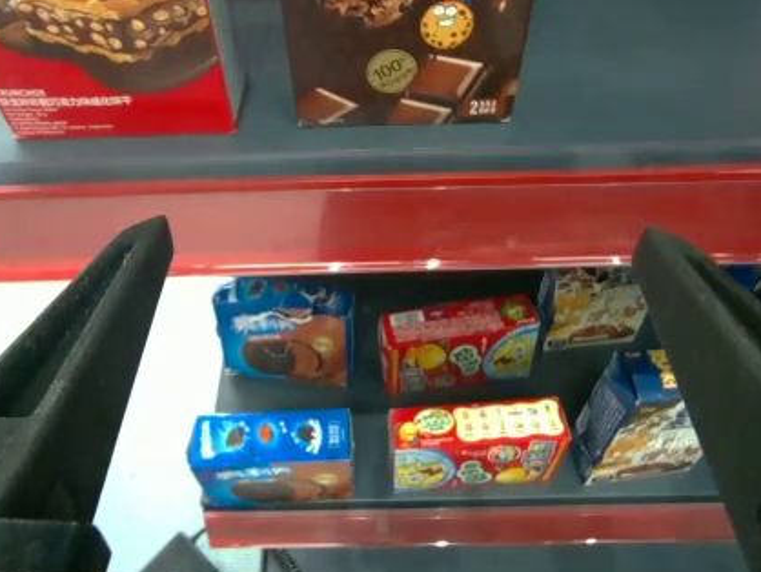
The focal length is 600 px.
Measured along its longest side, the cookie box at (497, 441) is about 14.7 cm.
